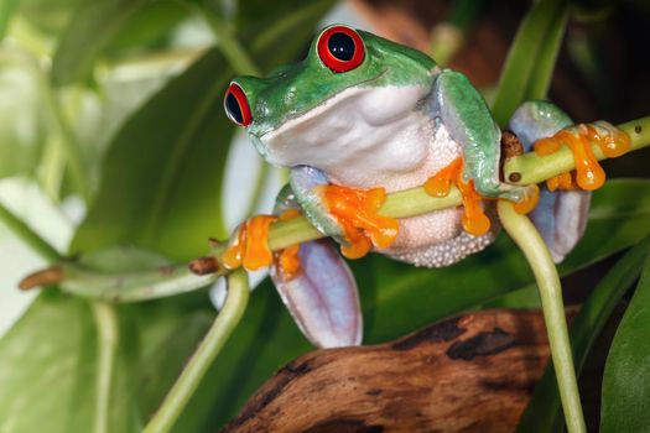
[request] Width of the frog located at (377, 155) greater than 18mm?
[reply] Yes.
